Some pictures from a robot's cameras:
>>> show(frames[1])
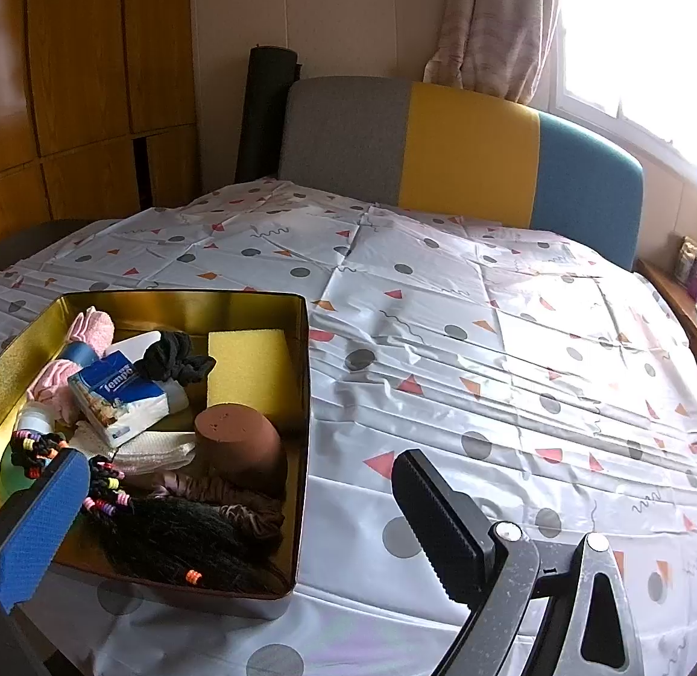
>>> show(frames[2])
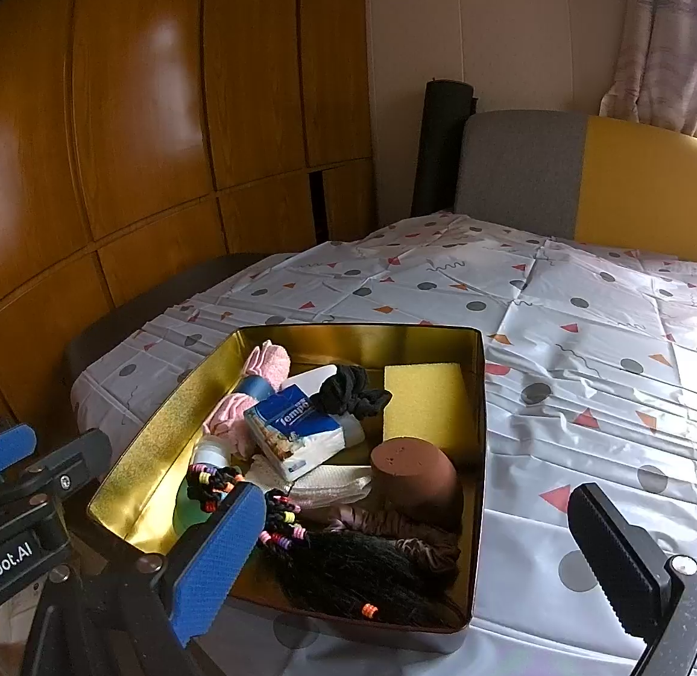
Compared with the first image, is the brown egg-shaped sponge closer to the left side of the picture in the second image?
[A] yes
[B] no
B
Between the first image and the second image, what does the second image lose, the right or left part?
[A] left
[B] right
B
